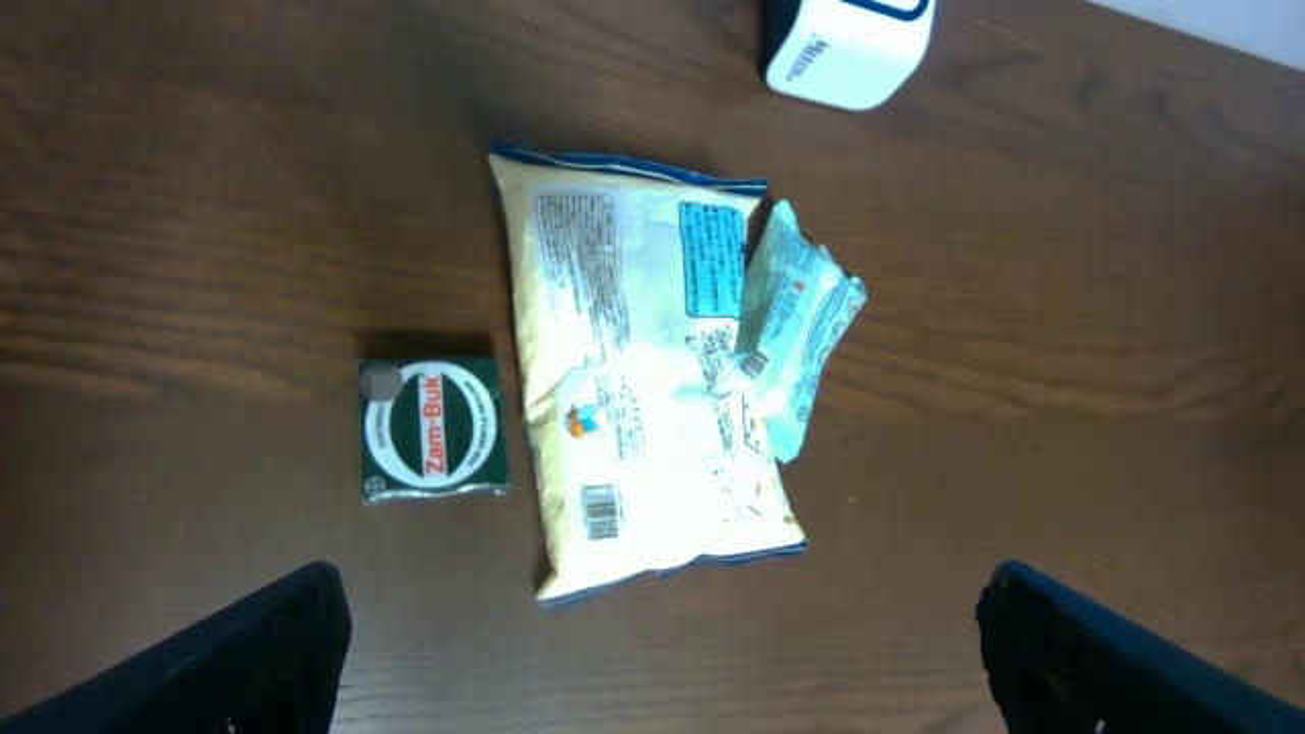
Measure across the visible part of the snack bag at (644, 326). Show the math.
Actual span ~ 19.3 cm
Edges: (626, 160), (671, 567)
Span in pixels = sqrt((671 - 626)**2 + (567 - 160)**2) = 409 px
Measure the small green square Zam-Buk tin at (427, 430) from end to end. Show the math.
Actual span ~ 5.9 cm
Edges: (362, 432), (503, 428)
Span in pixels = sqrt((503 - 362)**2 + (432 - 428)**2) = 141 px
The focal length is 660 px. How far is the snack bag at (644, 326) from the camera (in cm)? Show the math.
Distance = focal length * actual span / span in pixels = 660 * 19.3 / 409 = 31.1 cm
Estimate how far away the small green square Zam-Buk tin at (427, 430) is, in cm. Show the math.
Distance = focal length * actual span / span in pixels = 660 * 5.9 / 141 = 27.6 cm
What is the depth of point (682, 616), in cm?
34.3
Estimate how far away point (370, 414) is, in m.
0.284
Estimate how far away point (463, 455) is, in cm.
29.5
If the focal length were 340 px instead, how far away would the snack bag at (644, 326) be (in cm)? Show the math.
Distance = focal length * actual span / span in pixels = 340 * 19.3 / 409 = 16.0 cm
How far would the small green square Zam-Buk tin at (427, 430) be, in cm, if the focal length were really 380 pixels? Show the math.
Distance = focal length * actual span / span in pixels = 380 * 5.9 / 141 = 15.9 cm
